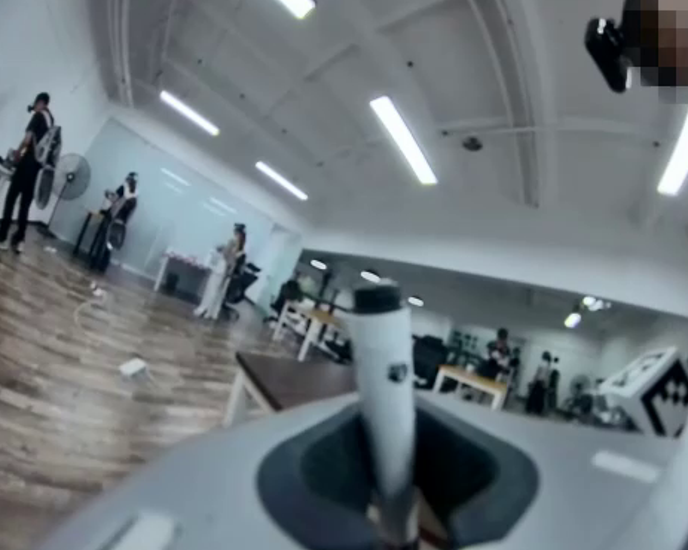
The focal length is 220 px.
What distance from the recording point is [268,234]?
205.67 inches

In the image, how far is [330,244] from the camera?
199.38 inches

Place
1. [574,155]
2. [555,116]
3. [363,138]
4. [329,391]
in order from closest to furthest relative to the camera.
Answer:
[329,391]
[555,116]
[574,155]
[363,138]

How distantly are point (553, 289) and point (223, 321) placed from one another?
4.832 metres

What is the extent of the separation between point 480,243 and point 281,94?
392.1 centimetres

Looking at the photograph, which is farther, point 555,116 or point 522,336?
point 522,336

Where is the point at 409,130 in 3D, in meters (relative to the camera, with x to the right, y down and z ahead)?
(0.584, -1.427, 1.905)

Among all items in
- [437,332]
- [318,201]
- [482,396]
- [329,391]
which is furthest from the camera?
[318,201]

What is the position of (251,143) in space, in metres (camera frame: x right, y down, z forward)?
(-2.100, -2.849, 4.519)

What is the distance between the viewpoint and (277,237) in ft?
18.600

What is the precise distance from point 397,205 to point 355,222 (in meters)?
1.017

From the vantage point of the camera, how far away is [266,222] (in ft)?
16.923

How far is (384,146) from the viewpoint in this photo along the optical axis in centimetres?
333.2

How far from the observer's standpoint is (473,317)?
4.342 metres

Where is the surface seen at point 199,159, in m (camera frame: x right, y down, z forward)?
(-2.918, -2.240, 3.958)

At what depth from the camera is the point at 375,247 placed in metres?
4.109

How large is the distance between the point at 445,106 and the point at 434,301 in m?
4.121

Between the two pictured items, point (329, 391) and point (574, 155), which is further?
point (574, 155)

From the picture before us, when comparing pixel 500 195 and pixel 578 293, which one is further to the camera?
pixel 500 195

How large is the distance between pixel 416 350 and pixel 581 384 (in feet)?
12.159

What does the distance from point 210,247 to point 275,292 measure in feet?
5.896

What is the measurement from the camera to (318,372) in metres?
0.806

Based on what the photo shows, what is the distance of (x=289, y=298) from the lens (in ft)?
15.800
